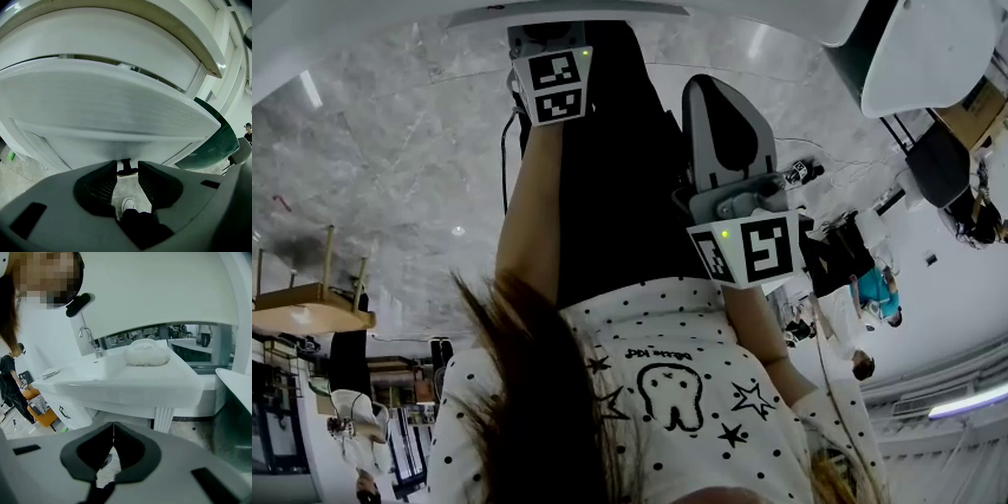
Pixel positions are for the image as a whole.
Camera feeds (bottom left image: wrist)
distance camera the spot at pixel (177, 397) About 12.6 cm from the camera.
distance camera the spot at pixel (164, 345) About 48.3 cm from the camera.
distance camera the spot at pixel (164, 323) About 61.2 cm from the camera.
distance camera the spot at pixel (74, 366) About 70.2 cm from the camera.
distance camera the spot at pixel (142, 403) About 15.4 cm from the camera.
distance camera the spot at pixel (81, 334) About 45.0 cm from the camera.
